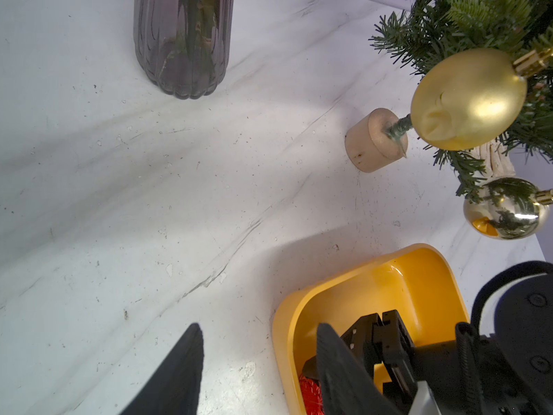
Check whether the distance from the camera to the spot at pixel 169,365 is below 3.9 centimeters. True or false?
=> false
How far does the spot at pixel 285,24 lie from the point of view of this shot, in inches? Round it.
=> 15 inches
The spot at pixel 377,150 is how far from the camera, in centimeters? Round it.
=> 33 centimeters
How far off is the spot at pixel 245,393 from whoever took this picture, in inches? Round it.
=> 9 inches
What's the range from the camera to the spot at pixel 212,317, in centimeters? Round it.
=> 24 centimeters
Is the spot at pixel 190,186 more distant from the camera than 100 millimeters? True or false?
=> true
